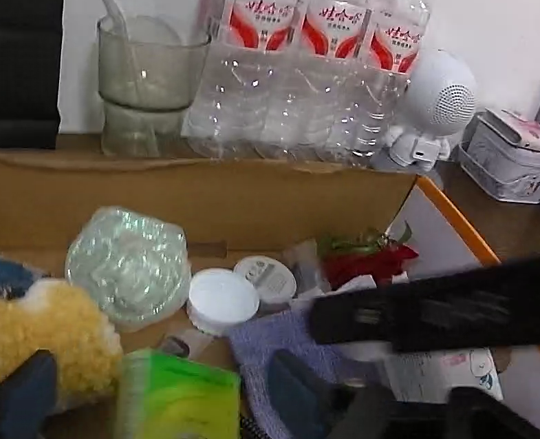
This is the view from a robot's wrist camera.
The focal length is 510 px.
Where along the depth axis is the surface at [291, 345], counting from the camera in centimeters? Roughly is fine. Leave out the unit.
26
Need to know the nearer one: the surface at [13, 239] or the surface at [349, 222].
surface at [13, 239]
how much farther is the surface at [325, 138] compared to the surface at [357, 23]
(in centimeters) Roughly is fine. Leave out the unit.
8
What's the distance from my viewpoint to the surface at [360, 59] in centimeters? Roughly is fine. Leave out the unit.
42
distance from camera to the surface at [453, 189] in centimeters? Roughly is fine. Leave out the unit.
53
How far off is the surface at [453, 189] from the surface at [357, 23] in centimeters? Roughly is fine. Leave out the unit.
22
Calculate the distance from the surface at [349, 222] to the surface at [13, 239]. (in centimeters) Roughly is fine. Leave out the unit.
22
